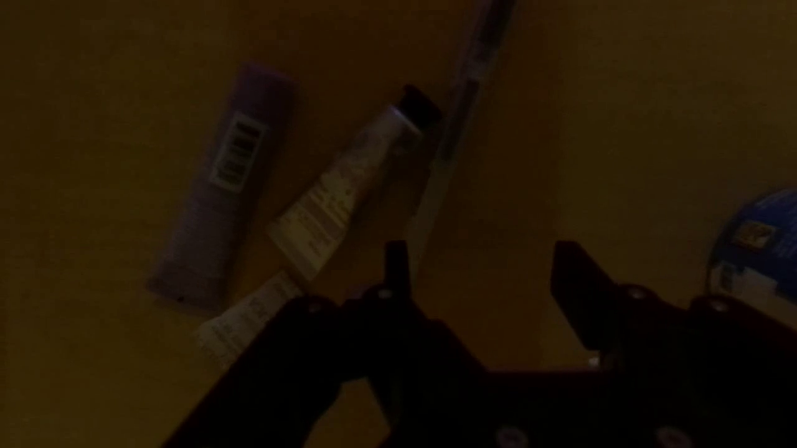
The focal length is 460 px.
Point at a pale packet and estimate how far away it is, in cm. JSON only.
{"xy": [249, 318], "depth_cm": 18.1}
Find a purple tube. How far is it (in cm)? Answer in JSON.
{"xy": [214, 205], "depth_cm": 15.9}
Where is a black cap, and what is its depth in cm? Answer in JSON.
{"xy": [419, 108], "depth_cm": 16.0}
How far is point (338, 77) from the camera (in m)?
0.17
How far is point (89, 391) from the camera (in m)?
0.18
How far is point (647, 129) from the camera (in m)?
0.18
